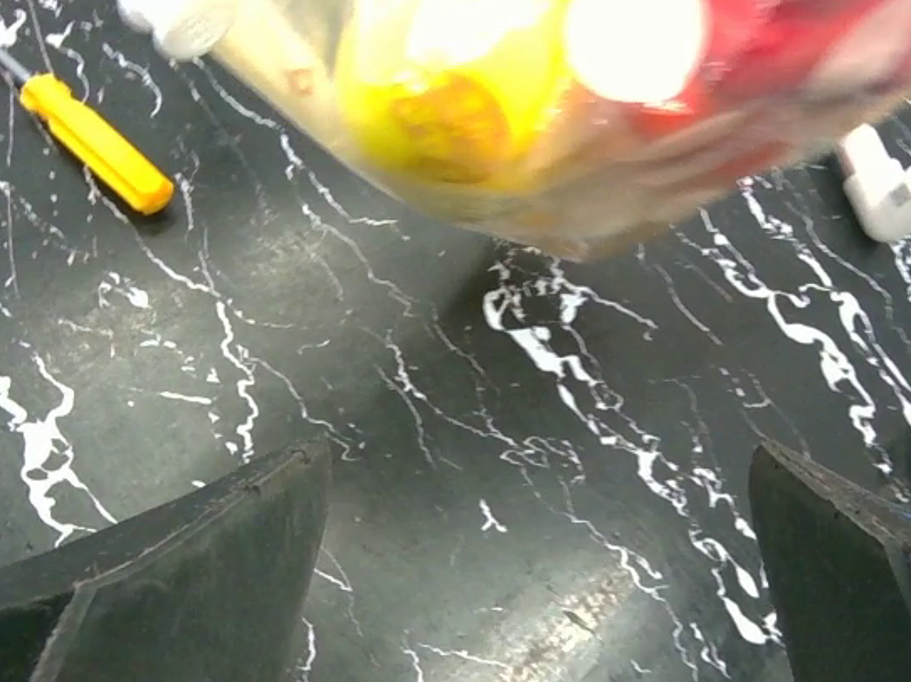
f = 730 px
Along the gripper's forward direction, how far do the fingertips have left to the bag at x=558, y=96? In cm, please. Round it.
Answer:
5
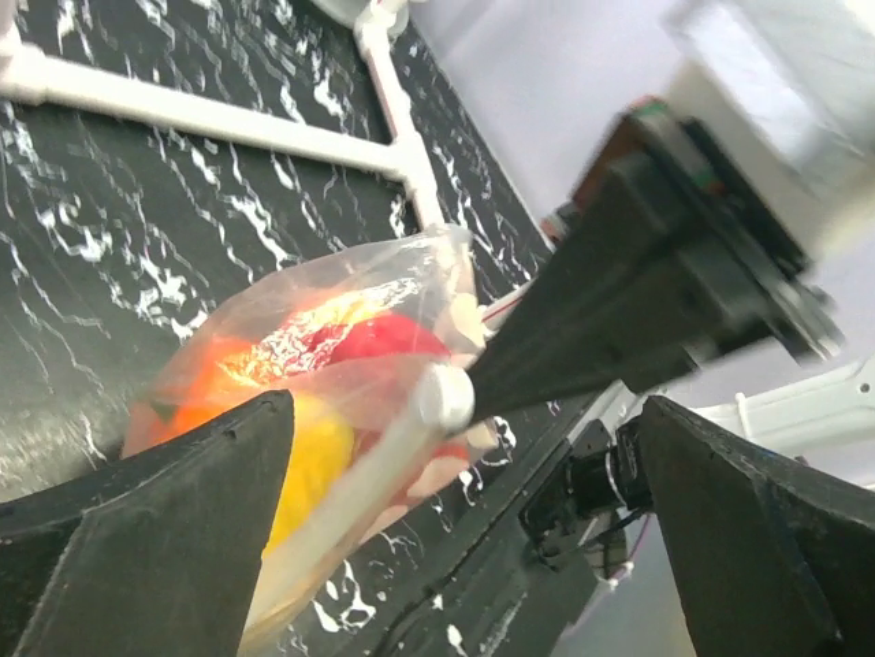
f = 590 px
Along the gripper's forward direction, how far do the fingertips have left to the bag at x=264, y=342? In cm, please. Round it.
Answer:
7
